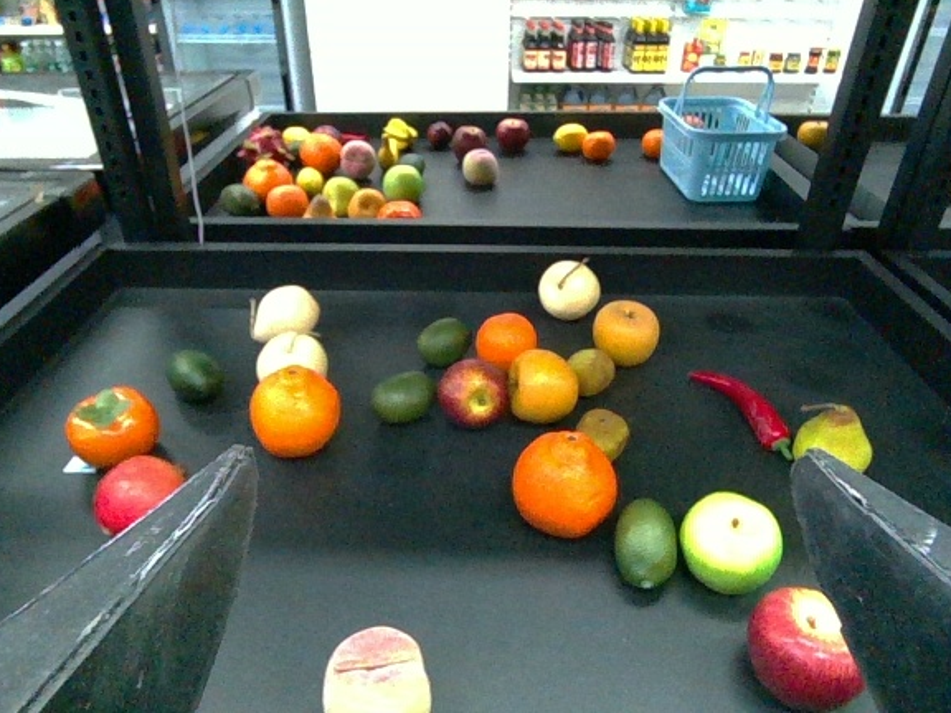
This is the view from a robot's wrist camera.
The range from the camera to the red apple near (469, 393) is 73.0 centimetres.
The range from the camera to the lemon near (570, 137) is 168.2 centimetres.
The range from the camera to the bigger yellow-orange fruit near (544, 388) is 73.3 centimetres.
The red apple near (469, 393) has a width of 7.8 centimetres.
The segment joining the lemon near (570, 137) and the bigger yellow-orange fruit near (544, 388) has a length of 111.2 centimetres.
